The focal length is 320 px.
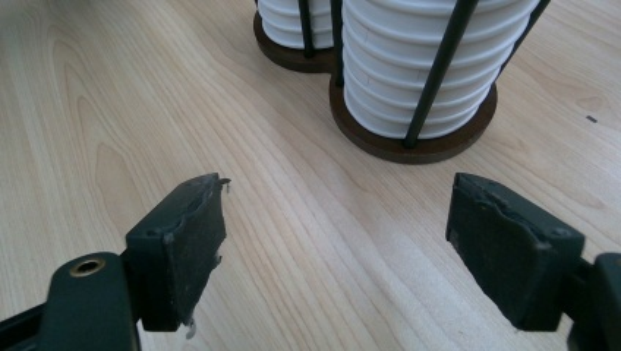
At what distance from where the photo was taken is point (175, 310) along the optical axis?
0.067m

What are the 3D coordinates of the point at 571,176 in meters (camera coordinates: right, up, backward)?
(0.152, -0.001, -0.183)

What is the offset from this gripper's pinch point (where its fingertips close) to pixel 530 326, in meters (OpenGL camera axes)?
(0.039, -0.027, 0.044)

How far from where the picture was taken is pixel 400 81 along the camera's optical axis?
6.00 inches

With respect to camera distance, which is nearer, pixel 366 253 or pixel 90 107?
pixel 366 253

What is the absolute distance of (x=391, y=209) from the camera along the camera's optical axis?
0.610ft

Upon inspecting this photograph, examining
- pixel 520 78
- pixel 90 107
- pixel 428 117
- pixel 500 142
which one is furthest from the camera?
pixel 90 107

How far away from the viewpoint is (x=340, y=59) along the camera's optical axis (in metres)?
0.200

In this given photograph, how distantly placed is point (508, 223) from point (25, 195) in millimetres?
285

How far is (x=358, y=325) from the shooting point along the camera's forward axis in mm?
160

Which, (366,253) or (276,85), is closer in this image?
(366,253)

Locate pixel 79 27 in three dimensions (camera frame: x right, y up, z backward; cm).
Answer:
(-22.1, 14.3, -30.4)

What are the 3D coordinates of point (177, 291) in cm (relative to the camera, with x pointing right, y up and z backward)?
(-2.8, -2.5, -6.7)

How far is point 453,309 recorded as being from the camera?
0.520 ft

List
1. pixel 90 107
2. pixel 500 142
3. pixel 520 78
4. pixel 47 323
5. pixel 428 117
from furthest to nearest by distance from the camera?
pixel 90 107 > pixel 520 78 > pixel 500 142 > pixel 428 117 > pixel 47 323

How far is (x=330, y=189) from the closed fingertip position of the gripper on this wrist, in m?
0.084

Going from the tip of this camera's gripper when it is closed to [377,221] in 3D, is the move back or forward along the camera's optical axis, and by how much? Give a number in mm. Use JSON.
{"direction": "forward", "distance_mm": 71}

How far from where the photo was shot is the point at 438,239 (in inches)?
6.90

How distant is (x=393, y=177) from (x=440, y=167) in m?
0.029

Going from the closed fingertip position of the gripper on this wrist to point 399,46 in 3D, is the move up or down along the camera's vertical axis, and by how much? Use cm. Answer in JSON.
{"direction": "up", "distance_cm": 6.2}

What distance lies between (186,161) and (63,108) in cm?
12.9

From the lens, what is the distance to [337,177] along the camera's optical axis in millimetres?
200

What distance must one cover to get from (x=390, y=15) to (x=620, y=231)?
166 millimetres

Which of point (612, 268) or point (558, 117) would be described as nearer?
point (612, 268)

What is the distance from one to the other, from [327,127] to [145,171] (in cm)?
12.8

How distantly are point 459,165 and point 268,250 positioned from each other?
12.5 centimetres

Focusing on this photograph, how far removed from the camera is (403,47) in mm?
136
